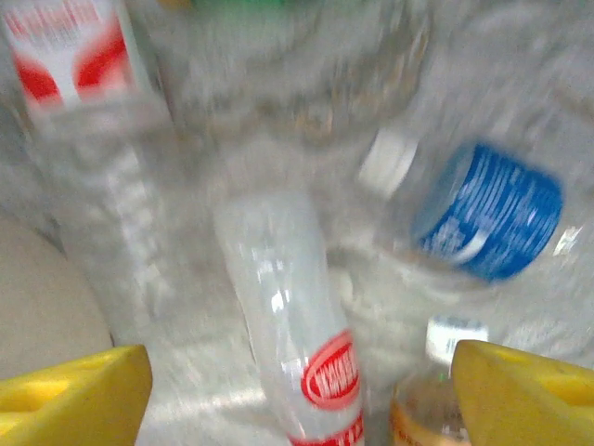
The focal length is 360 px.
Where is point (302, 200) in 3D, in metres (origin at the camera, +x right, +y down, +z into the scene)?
(0.002, -0.013, 0.205)

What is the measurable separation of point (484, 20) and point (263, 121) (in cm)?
14.6

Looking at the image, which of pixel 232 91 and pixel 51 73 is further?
pixel 232 91

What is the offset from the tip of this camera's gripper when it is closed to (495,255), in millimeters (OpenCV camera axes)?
(89, -20, 72)

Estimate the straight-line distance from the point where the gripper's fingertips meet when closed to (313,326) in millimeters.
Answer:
90

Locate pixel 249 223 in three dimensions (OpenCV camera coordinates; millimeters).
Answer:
(-25, 0, 187)

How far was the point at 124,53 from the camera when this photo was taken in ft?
0.571

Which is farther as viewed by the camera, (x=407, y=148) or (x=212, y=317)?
(x=212, y=317)

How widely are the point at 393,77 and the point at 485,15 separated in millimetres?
66

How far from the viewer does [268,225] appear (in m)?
0.185

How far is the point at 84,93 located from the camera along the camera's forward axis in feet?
0.554

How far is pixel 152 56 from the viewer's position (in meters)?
0.222

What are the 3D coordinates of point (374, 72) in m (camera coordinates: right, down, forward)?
(0.046, -0.091, 0.219)

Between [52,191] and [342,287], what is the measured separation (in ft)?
0.634

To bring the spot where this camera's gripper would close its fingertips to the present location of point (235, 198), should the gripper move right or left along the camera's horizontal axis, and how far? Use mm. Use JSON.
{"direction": "left", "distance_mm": 40}

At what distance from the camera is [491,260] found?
167 mm

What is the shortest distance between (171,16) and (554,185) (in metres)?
0.230

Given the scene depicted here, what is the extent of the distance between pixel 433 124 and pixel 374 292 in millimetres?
109

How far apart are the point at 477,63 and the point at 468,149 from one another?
0.081 metres

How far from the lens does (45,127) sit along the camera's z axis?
0.741 ft

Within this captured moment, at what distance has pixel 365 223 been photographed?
0.223 m

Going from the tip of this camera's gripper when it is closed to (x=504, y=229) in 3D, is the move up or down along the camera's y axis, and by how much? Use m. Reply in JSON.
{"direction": "up", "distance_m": 0.033}

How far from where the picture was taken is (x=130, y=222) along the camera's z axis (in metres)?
0.227

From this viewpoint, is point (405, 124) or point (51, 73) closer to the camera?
point (51, 73)

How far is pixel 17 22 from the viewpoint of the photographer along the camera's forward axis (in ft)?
0.526
